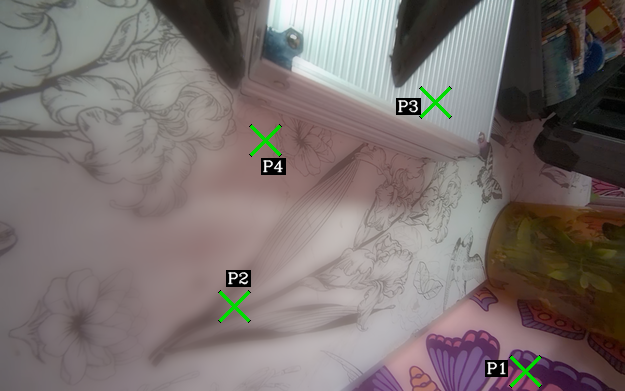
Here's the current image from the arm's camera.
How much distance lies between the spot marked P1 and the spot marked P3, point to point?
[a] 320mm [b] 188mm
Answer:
a
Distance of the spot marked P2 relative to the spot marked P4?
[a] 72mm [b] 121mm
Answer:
b
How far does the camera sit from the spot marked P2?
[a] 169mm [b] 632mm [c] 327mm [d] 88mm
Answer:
a
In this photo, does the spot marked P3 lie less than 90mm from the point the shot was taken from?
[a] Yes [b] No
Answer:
b
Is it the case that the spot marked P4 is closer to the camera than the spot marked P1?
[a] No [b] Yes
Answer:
b
